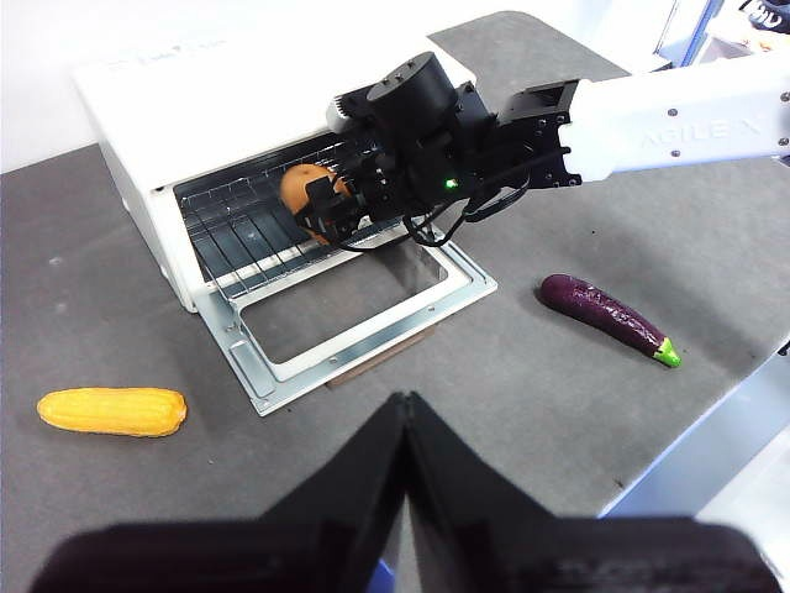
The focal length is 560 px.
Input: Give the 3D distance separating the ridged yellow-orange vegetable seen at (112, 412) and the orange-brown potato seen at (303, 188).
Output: about 0.281 metres
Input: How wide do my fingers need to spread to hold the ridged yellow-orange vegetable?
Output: about 0.043 metres
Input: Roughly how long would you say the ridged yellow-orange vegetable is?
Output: about 0.138 metres
